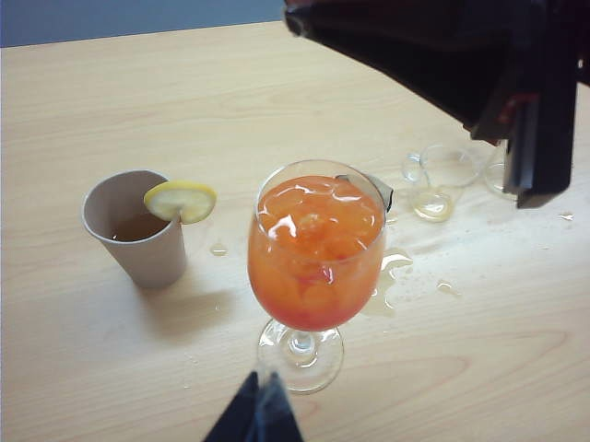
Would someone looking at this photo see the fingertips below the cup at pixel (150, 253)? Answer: yes
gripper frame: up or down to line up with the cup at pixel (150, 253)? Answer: down
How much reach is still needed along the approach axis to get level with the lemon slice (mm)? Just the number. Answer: 228
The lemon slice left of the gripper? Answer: yes
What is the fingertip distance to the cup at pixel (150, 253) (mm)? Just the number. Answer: 262
